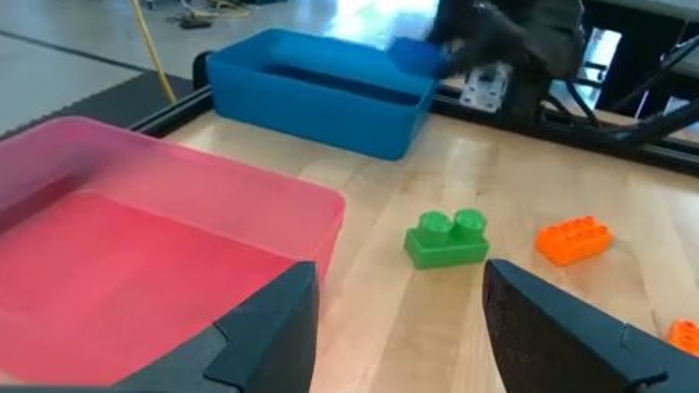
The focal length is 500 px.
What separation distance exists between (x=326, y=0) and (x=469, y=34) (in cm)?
431.4

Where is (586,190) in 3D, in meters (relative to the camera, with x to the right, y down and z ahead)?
(0.265, -0.007, 0.561)

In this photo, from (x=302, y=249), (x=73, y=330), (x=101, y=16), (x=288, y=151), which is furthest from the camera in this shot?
(x=101, y=16)

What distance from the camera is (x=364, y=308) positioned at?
0.364 metres

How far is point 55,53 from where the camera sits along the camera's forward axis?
3.035 meters

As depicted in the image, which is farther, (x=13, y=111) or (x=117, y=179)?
(x=13, y=111)

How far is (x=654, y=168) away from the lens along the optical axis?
0.632m

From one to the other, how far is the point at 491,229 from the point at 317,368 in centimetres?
23.5

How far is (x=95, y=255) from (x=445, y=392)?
0.271 m

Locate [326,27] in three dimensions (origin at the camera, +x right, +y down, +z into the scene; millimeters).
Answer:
(-166, -1256, 3747)

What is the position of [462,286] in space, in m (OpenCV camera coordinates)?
(0.089, 0.071, 0.397)

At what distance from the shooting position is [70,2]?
3.952m

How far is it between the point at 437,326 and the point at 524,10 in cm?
28.5

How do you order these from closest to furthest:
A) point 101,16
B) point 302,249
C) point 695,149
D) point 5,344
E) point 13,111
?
point 5,344
point 302,249
point 695,149
point 13,111
point 101,16

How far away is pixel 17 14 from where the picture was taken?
3.523 metres

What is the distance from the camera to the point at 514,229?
478 mm

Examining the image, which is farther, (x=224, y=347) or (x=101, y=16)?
(x=101, y=16)

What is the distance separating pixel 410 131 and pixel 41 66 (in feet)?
9.859

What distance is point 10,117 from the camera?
89.59 inches

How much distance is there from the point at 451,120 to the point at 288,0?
159.07 inches

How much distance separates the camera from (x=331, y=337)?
33.6 centimetres

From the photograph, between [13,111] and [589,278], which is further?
[13,111]

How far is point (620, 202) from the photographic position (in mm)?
545
